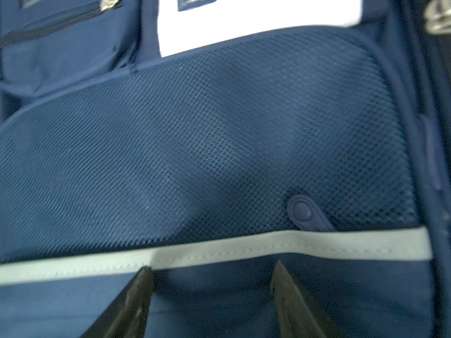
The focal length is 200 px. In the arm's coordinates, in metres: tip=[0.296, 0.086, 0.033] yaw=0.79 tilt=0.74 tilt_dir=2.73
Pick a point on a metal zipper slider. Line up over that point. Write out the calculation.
Metal zipper slider: at (444, 16)
Going straight down, the gripper lands at: (216, 281)
Offset right in the picture ≈ 0.093 m
Offset up in the picture ≈ 0.096 m
Picture right, in the arm's axes = (cos(yaw), sin(yaw)) = (cos(0.79), sin(0.79)) = (0.704, 0.710)
Picture up, in the arm's axes = (-sin(yaw), cos(yaw)) = (-0.710, 0.704)
Move = offset right × picture right + offset up × picture up = 0.093 × (0.704, 0.710) + 0.096 × (-0.710, 0.704) = (-0.003, 0.134) m
Goal = tip + move = (0.296, 0.086) + (-0.003, 0.134) = (0.293, 0.220) m
Distance to move = √((-0.003)² + 0.134²) = 0.134 m
Lined up to begin with (within 0.02 m)? 0.134 ≥ 0.02, so no
